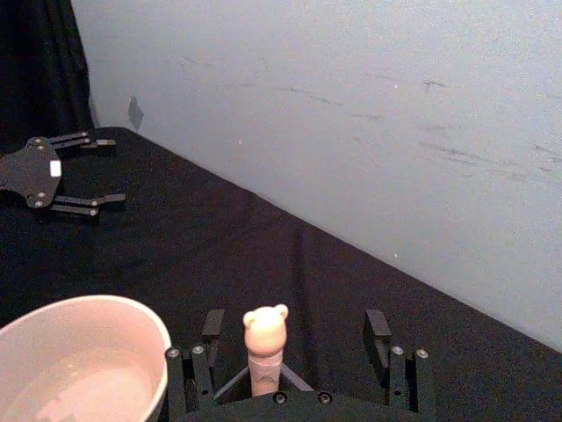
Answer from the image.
### depth from camera for the stirring spoon @ (264, 338)
[centimeters]
Estimated at 15.4 cm.

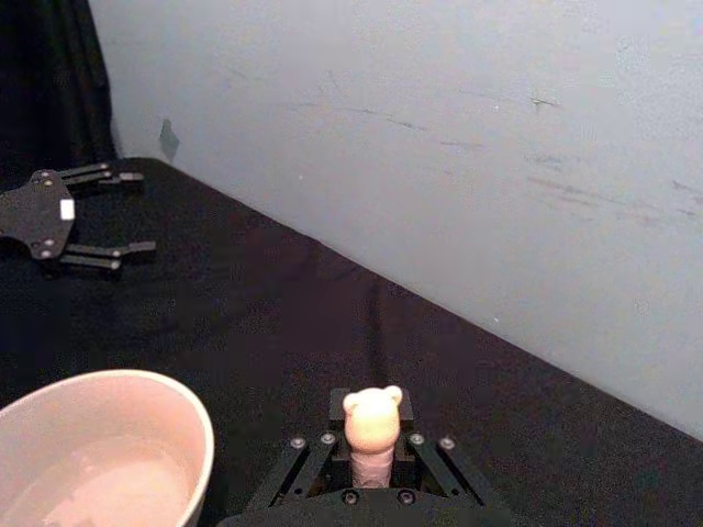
### depth from camera for the stirring spoon @ (371, 424)
[centimeters]
Estimated at 13.0 cm.

